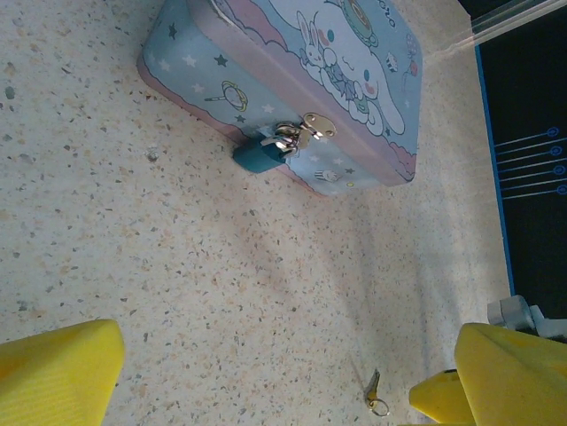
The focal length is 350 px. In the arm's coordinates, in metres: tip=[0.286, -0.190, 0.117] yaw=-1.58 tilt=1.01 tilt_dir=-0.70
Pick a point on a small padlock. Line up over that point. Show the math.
Small padlock: pixel (260, 153)
Spot straight below the gripper: (132, 319)
Offset right in the picture: about 0.056 m
Offset up in the picture: about 0.097 m
Picture right, in the arm's axes = (cos(yaw), sin(yaw)) = (cos(-1.58), sin(-1.58)) = (-0.009, -1.000)
Picture up, in the arm's axes = (-sin(yaw), cos(yaw)) = (1.000, -0.009)
Move = offset right * picture right + offset up * picture up = 0.056 * (-0.009, -1.000) + 0.097 * (1.000, -0.009) = (0.096, -0.057) m
Goal = tip + move = (0.286, -0.190) + (0.096, -0.057) = (0.382, -0.247) m
Length of the move = sqrt(0.096^2 + (-0.057)^2) = 0.112 m
Lined up before moving (within 0.02 m)? 0.112 >= 0.02, so no
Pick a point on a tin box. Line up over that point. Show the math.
Tin box: pixel (301, 80)
Spot straight below the gripper: (132, 319)
Offset right in the picture: about 0.037 m
Offset up in the picture: about 0.111 m
Picture right, in the arm's axes = (cos(yaw), sin(yaw)) = (cos(-1.58), sin(-1.58)) = (-0.009, -1.000)
Picture up, in the arm's axes = (-sin(yaw), cos(yaw)) = (1.000, -0.009)
Move = offset right * picture right + offset up * picture up = 0.037 * (-0.009, -1.000) + 0.111 * (1.000, -0.009) = (0.111, -0.038) m
Goal = tip + move = (0.286, -0.190) + (0.111, -0.038) = (0.397, -0.228) m
Length of the move = sqrt(0.111^2 + (-0.038)^2) = 0.117 m
Lined up before moving (within 0.02 m)? 0.117 >= 0.02, so no
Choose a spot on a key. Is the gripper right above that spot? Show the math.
Key: pixel (375, 390)
Spot straight below the gripper: (132, 319)
Offset right in the picture: about 0.210 m
Offset up in the picture: about -0.066 m
Picture right, in the arm's axes = (cos(yaw), sin(yaw)) = (cos(-1.58), sin(-1.58)) = (-0.009, -1.000)
Picture up, in the arm's axes = (-sin(yaw), cos(yaw)) = (1.000, -0.009)
Move = offset right * picture right + offset up * picture up = 0.210 * (-0.009, -1.000) + (-0.066) * (1.000, -0.009) = (-0.068, -0.209) m
Goal = tip + move = (0.286, -0.190) + (-0.068, -0.209) = (0.218, -0.399) m
Length of the move = sqrt((-0.068)^2 + (-0.209)^2) = 0.220 m
Lined up (within 0.02 m)? 0.220 >= 0.02, so no
